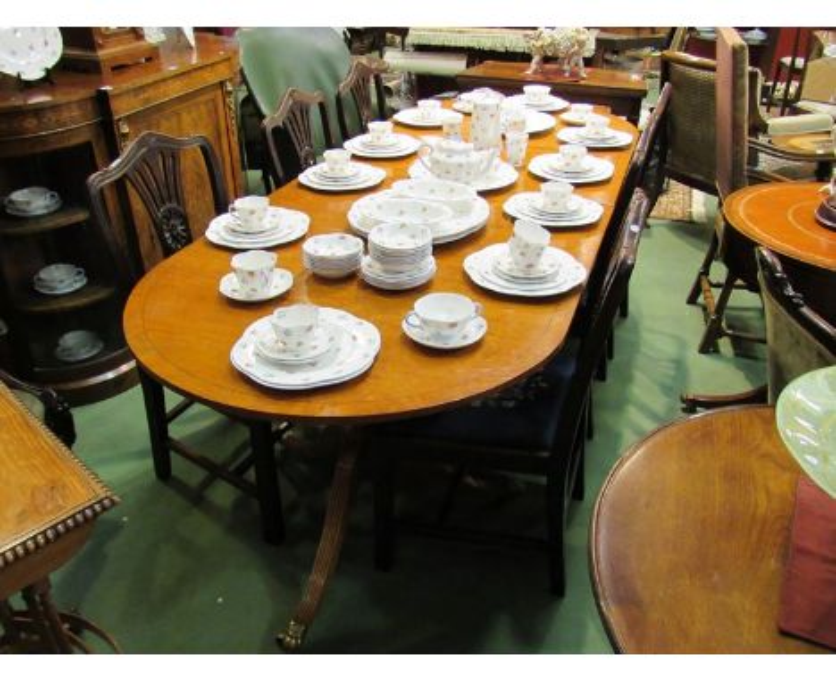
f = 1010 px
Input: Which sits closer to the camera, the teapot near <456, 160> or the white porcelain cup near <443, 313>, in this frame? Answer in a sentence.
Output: From the camera's viewpoint, the closer of the teapot near <456, 160> and the white porcelain cup near <443, 313> is the white porcelain cup.
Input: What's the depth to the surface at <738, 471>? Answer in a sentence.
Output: The distance between the camera and the surface at <738, 471> comes out to 1.62 meters.
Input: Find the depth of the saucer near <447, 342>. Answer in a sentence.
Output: The camera sees the saucer near <447, 342> at a depth of 1.80 meters.
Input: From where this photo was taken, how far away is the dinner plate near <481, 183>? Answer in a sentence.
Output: From the lens, the dinner plate near <481, 183> is about 2.43 meters away.
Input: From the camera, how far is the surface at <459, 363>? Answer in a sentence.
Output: The depth at the surface at <459, 363> is 1.77 meters.
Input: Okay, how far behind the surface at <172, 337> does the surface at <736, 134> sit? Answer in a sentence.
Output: Measured from the camera, the surface at <736, 134> sits behind the surface at <172, 337> by 1.02 meters.
